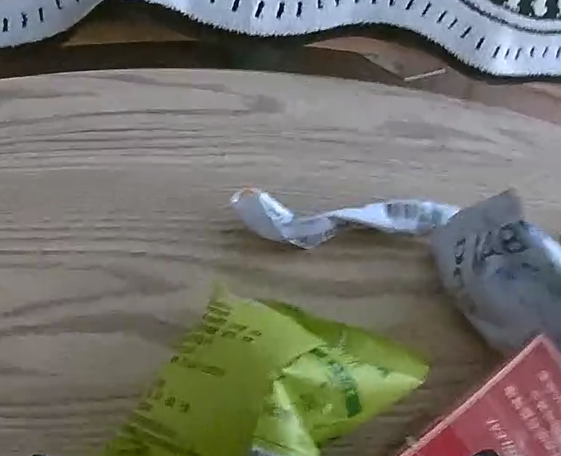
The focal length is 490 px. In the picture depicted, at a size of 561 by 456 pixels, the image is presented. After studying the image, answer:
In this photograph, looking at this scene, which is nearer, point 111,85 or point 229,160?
point 229,160

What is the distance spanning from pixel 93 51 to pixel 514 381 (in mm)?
763

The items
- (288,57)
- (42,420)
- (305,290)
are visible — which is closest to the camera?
(42,420)

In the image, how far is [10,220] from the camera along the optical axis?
208mm

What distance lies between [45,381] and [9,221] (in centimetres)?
9.0

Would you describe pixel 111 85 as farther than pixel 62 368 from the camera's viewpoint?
Yes

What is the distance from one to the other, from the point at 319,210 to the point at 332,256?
0.03m

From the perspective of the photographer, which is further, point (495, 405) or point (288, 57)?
point (288, 57)

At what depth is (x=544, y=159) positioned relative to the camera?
12.84 inches

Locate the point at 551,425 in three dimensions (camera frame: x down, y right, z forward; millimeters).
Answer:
(65, 98, 146)

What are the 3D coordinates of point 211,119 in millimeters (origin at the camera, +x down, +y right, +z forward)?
(-64, -39, 284)

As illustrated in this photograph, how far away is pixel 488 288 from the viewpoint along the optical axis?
176 mm

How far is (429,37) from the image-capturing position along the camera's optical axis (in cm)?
79.4

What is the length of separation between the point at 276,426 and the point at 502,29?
890 millimetres

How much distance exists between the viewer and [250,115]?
29.2cm

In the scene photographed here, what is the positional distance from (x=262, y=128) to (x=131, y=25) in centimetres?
52.4

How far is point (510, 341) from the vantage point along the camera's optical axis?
18.1 centimetres

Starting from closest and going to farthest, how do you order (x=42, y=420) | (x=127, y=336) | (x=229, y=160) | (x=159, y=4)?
(x=42, y=420) < (x=127, y=336) < (x=229, y=160) < (x=159, y=4)

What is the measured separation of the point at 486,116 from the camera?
35.0cm

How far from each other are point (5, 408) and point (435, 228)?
0.626ft

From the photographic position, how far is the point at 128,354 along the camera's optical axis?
6.67 inches

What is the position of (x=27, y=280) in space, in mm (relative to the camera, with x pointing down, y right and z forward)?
(18, -105, 186)

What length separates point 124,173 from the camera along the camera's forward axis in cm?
24.0
